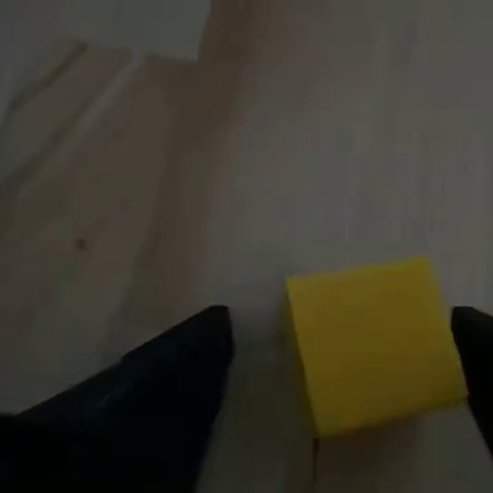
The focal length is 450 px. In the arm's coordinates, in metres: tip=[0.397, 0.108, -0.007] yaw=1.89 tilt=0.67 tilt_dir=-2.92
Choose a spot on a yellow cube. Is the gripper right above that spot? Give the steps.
Yellow cube: at (373, 341)
Where the gripper would land: (344, 323)
Gap right in the image ≈ 0.002 m
Gap up in the image ≈ -0.007 m
Image right, in the arm's axes = (cos(yaw), sin(yaw)) = (cos(1.89), sin(1.89)) = (-0.314, 0.949)
Image up, in the arm's axes = (-sin(yaw), cos(yaw)) = (-0.949, -0.314)
Move = gap right · image right + gap up · image up = 0.002 · (-0.314, 0.949) + (-0.007) · (-0.949, -0.314) = (0.006, 0.004) m
New position = tip + move = (0.397, 0.108) + (0.006, 0.004) = (0.403, 0.112) m
Distance to move = √(0.006² + 0.004²) = 0.007 m
Lined up (within 0.02 m)? 0.007 < 0.02, so yes
